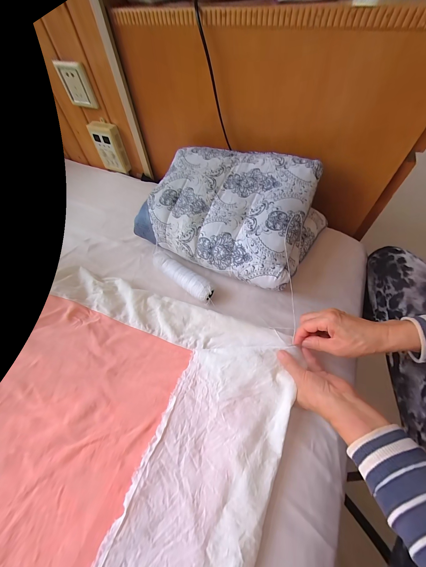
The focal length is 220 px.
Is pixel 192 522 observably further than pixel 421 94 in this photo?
No

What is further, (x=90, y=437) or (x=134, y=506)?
(x=90, y=437)

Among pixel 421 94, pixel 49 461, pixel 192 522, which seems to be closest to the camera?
pixel 192 522

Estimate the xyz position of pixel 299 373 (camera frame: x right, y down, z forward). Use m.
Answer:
(0.123, 0.128, 0.310)

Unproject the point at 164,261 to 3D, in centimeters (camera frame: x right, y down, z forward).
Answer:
(-10.0, -4.6, 45.6)

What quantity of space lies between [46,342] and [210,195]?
0.400 meters

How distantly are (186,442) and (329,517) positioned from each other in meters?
0.193

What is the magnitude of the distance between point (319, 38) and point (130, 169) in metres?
0.555

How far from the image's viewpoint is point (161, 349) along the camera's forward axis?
376 millimetres

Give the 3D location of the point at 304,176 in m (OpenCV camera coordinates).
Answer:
(0.170, -0.199, 0.405)

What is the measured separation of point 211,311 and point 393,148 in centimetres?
48.0

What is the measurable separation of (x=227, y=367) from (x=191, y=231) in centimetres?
25.3

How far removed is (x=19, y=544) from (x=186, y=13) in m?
0.796

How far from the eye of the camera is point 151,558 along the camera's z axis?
0.247 metres

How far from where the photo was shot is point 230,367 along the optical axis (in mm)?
346

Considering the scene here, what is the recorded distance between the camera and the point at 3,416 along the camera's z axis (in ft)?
1.063

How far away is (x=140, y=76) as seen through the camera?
1.564 feet

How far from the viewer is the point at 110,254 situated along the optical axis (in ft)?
1.662

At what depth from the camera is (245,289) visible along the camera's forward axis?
442 mm

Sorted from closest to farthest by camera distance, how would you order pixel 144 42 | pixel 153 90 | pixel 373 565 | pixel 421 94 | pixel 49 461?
pixel 49 461
pixel 421 94
pixel 144 42
pixel 153 90
pixel 373 565

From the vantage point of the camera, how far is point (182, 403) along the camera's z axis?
329 millimetres

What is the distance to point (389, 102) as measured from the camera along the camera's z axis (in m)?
0.395

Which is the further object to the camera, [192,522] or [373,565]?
[373,565]
